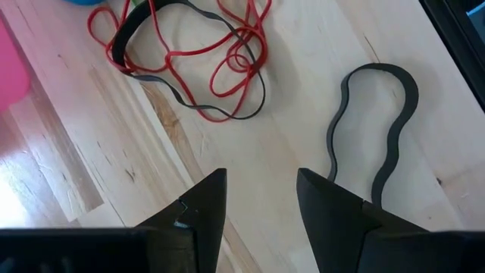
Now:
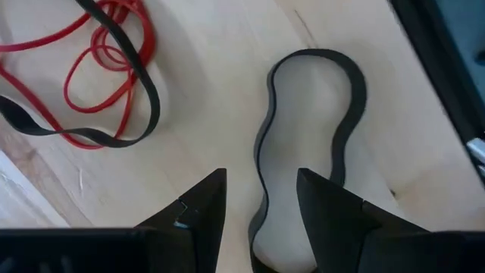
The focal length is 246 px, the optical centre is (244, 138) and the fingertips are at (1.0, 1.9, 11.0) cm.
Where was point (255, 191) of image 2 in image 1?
[326, 163]
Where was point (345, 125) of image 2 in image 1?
[399, 121]
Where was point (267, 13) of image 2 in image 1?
[345, 39]
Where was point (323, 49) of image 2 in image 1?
[384, 64]
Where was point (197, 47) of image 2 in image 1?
[294, 60]
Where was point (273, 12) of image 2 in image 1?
[349, 38]
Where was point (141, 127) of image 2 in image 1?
[249, 111]
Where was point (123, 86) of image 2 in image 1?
[242, 82]
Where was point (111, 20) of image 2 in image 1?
[242, 39]
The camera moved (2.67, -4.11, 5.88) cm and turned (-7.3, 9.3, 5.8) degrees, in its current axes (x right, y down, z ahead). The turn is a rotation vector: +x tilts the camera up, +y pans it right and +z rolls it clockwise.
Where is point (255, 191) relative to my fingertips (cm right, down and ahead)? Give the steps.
Same point in image 1: (326, 163)
Lens distortion: small
Corrected for the turn = (326, 163) rotated by (7.3, -9.3, -5.8) degrees = (284, 125)
Shift in y = 125 - 191 = -66 px
Pixels from centre = 125 - 138 = -13 px
Depth = (focal length * move down - pixels from centre * move ahead) / shift = (246 * (-4.11) - (-13) * 5.88) / (-66) = (-1011.06 - (-76.44)) / (-66) = -934.62 / (-66) = 14.2 cm
Right of the camera = (x - centre x) * depth / focal length = (255 - 244) * 14.2 / 246 = 0.6 cm
Down from the camera = (y - centre y) * depth / focal length = (191 - 138) * 14.2 / 246 = 3.1 cm
Offset = (right, down, depth) - fingertips = (0.6, 3.1, 14.2) - (1.0, 1.9, 11.0) = (-0.4, 1.2, 3.2) cm
Between the fingers? no
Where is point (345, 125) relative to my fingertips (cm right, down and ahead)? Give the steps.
Same point in image 1: (399, 121)
Lens distortion: small
Corrected for the turn = (399, 121) rotated by (7.3, -9.3, -5.8) degrees = (347, 79)
Shift in y = 79 - 125 = -46 px
Pixels from centre = 79 - 138 = -59 px
Depth = (focal length * move down - pixels from centre * move ahead) / shift = (246 * (-4.11) - (-59) * 5.88) / (-46) = (-1011.06 - (-346.92)) / (-46) = -664.14 / (-46) = 14.4 cm
Right of the camera = (x - centre x) * depth / focal length = (345 - 244) * 14.4 / 246 = 5.9 cm
Down from the camera = (y - centre y) * depth / focal length = (125 - 138) * 14.4 / 246 = -0.8 cm
Offset = (right, down, depth) - fingertips = (5.9, -0.8, 14.4) - (1.0, 1.9, 11.0) = (4.9, -2.7, 3.4) cm
Between the fingers? no
